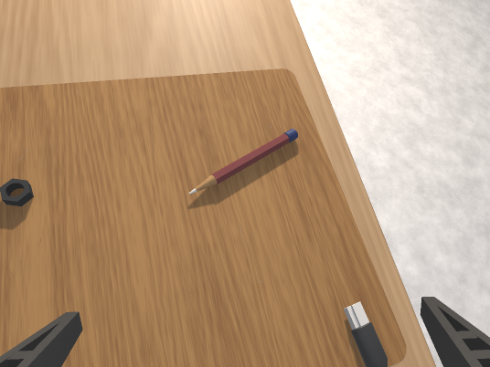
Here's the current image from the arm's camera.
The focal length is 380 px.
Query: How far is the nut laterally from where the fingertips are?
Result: Left: 17.5 cm
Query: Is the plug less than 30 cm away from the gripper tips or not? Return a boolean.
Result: True
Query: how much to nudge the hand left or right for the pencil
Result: Left: 1.8 cm
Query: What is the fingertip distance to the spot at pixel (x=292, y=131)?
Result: Approx. 23.6 cm
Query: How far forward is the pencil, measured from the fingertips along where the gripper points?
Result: Approx. 20.5 cm
